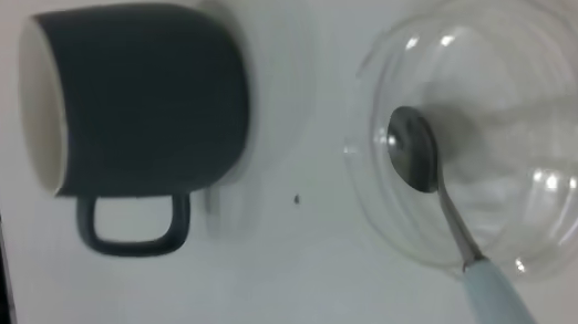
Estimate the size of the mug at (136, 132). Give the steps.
Physical size ≈ 12.1 cm
Opposite edges: (126, 5), (146, 255)
Size in the image = √((146 - 126)² + (255 - 5)²) = 251 px
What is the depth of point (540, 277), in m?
0.20
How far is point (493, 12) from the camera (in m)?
0.20
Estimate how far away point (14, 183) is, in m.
0.76
